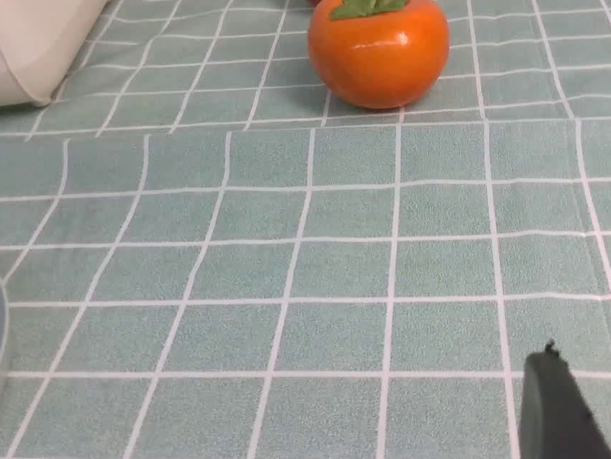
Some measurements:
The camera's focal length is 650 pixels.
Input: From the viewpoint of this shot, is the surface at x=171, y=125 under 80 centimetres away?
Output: Yes
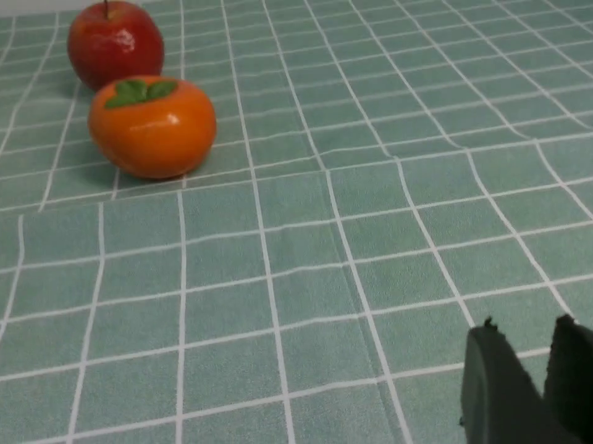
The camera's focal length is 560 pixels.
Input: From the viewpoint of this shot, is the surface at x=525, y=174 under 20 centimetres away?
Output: No
